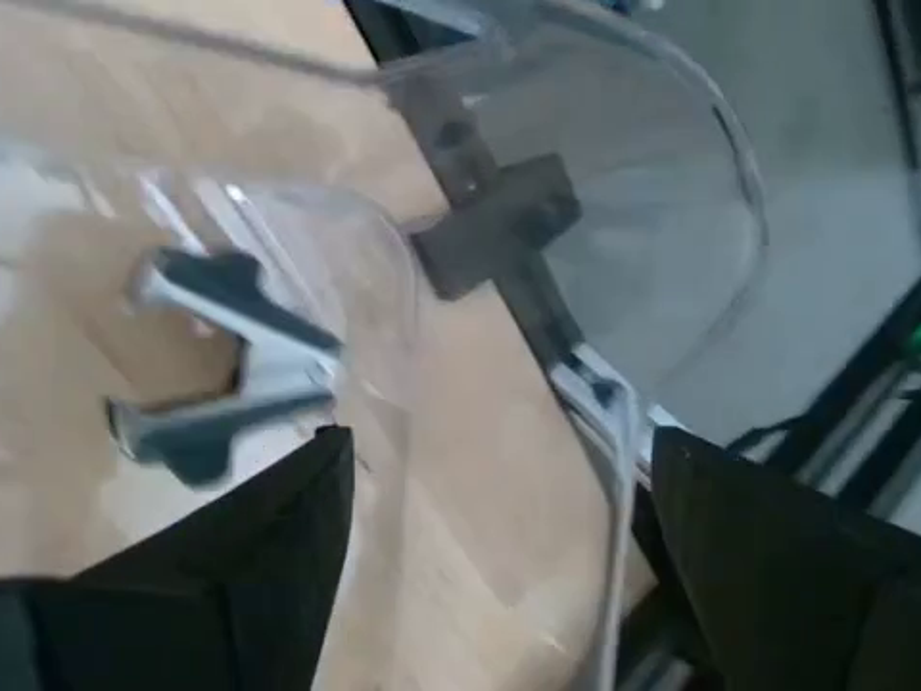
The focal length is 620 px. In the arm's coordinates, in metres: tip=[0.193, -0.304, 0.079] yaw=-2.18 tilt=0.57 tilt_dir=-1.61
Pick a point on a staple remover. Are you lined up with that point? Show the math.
Staple remover: pixel (279, 361)
Spot straight below the gripper: (347, 401)
Offset right in the image: about -0.023 m
Offset up in the image: about 0.014 m
Image right, in the arm's axes = (cos(yaw), sin(yaw)) = (cos(-2.18), sin(-2.18)) = (-0.572, -0.820)
Image up, in the arm's axes = (-sin(yaw), cos(yaw)) = (0.820, -0.572)
Move = offset right * image right + offset up * image up = -0.023 * (-0.572, -0.820) + 0.014 * (0.820, -0.572) = (0.025, 0.011) m
New position = tip + move = (0.193, -0.304) + (0.025, 0.011) = (0.218, -0.293) m
Distance to move = sqrt(0.025^2 + 0.011^2) = 0.027 m
Lined up (within 0.02 m)? 0.027 >= 0.02, so no
